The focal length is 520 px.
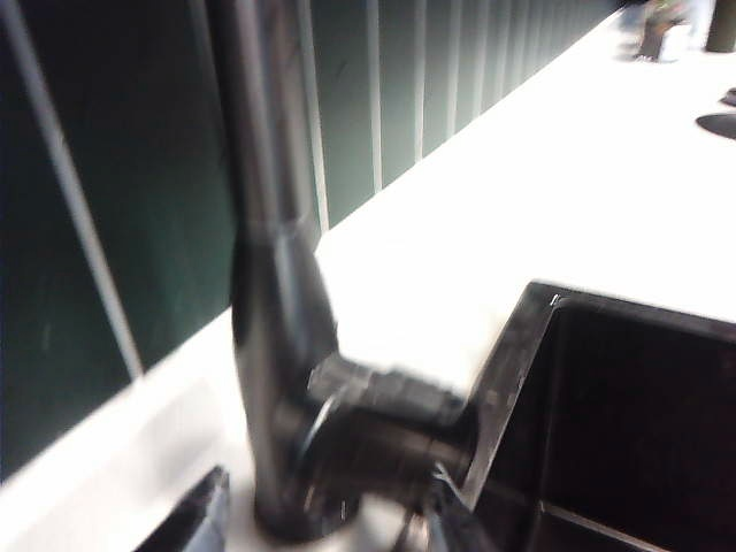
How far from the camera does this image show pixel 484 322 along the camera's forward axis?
1.188 feet

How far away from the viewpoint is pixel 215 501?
0.285ft

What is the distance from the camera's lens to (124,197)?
21.1 cm

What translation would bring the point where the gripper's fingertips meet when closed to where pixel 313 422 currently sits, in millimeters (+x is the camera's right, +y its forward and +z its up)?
(-13, 87, -13)

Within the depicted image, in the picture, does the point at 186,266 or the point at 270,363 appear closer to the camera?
the point at 270,363

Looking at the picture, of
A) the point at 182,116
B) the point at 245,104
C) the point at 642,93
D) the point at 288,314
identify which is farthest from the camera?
the point at 642,93

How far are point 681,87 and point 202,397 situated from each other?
968 mm

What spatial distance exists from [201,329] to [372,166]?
18.7 centimetres

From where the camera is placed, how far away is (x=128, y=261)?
8.62 inches

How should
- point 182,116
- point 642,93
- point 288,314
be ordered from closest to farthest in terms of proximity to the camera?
1. point 288,314
2. point 182,116
3. point 642,93

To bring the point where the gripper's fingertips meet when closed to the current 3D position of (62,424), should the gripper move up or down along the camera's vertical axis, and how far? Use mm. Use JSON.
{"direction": "down", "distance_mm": 21}

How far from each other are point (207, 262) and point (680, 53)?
120.0 centimetres

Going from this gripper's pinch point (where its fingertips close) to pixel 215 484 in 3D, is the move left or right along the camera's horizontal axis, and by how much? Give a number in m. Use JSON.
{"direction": "left", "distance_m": 0.018}

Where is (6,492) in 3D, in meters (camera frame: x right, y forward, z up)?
(-0.136, 0.191, -0.079)

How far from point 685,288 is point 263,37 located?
1.208 ft

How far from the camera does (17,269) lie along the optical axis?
17.9 centimetres

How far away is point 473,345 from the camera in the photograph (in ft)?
1.12

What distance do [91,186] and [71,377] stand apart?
0.08m

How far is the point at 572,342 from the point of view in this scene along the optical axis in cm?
38.2

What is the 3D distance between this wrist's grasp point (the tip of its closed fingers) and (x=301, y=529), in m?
0.15

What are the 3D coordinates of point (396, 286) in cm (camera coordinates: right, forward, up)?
(1.4, 40.4, -0.7)

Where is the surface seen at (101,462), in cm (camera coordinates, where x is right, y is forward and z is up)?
(-11.3, 21.4, -7.6)

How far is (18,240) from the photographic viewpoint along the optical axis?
0.581ft

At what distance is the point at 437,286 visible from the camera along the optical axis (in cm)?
40.2

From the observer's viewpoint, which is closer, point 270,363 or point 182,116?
point 270,363

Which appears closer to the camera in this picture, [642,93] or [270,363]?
[270,363]
